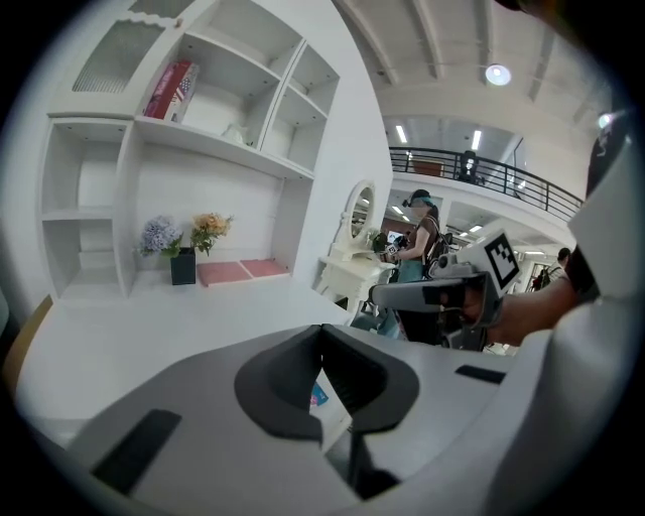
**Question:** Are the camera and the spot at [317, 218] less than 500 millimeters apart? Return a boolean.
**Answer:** False

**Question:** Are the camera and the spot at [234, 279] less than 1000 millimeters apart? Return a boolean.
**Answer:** True

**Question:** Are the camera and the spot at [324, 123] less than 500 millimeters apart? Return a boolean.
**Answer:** False

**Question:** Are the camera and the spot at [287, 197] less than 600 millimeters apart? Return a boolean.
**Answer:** False

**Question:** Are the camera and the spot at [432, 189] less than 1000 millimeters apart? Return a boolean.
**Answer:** False

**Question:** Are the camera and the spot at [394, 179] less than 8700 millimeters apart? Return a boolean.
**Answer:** True

